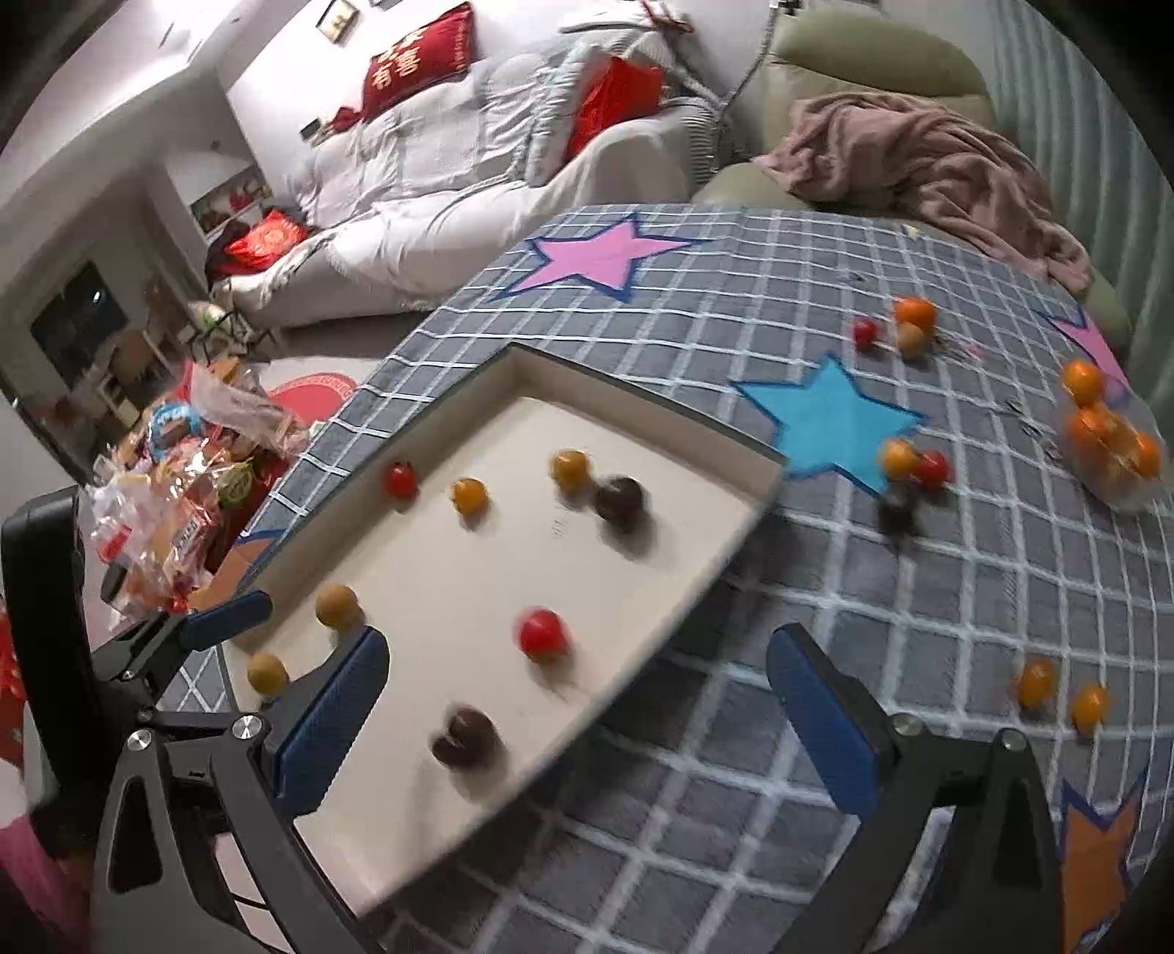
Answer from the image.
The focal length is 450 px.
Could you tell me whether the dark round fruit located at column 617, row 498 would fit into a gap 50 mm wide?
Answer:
Yep
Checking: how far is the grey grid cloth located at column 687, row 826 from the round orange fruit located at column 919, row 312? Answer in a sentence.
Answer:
They're about 354 mm apart.
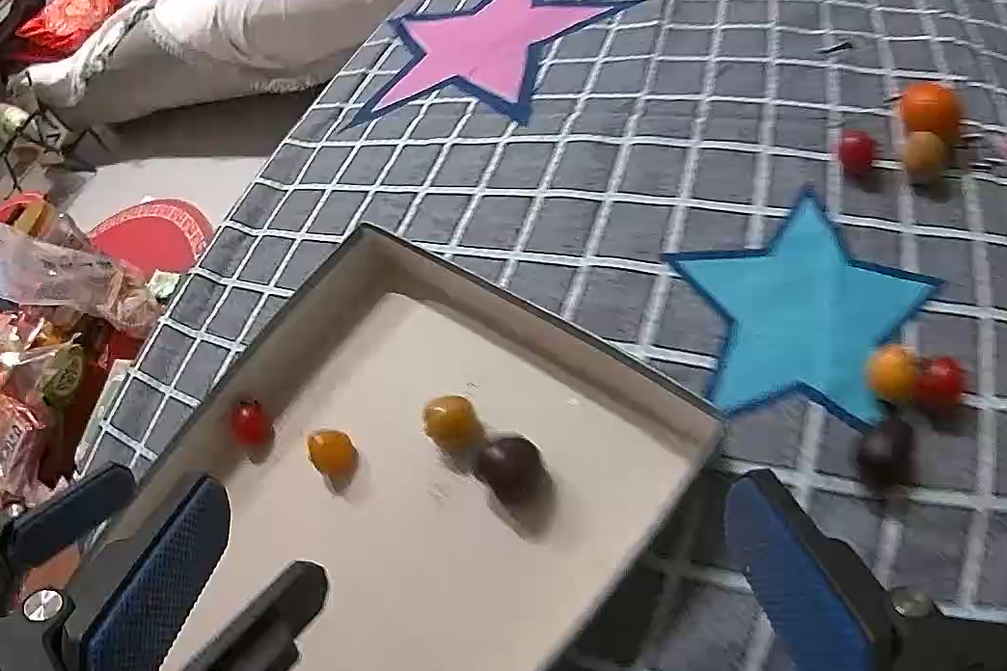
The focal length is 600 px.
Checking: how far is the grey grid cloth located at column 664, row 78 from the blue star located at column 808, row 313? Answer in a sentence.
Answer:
They're about 187 mm apart.
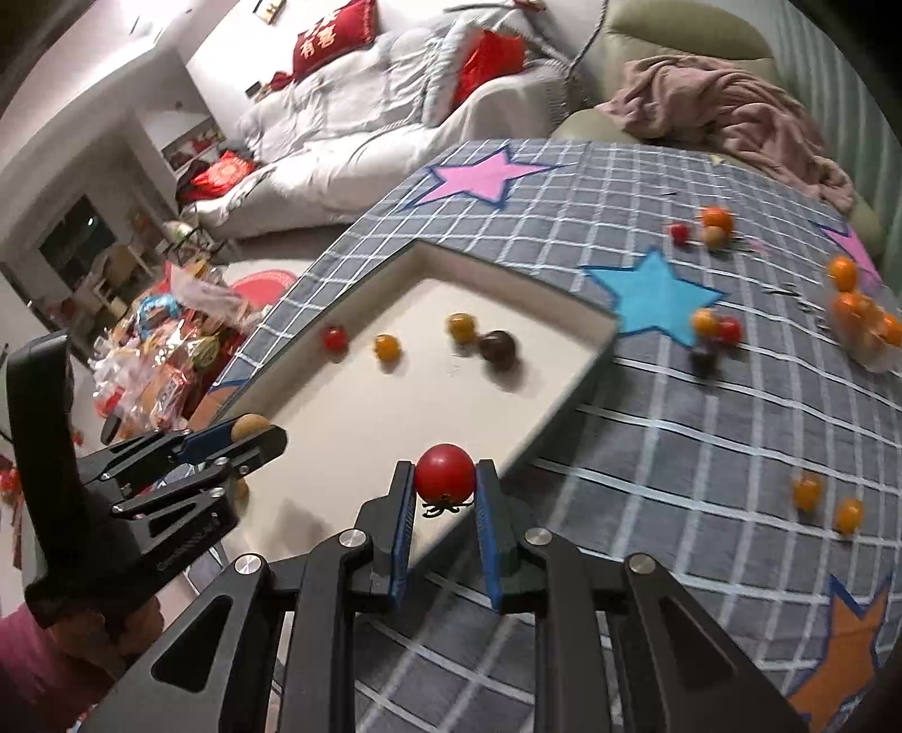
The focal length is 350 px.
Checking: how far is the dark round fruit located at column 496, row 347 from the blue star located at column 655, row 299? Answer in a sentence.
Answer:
They're about 143 mm apart.
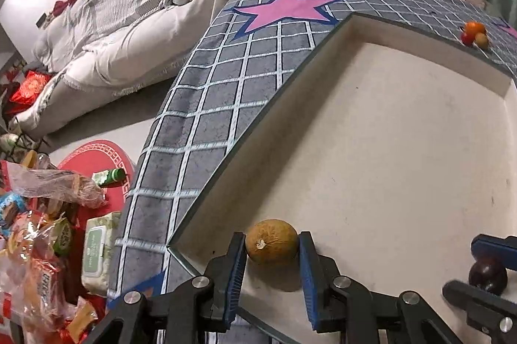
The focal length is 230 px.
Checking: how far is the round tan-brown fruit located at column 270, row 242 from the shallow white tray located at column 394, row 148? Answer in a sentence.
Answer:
They're about 109 mm apart.
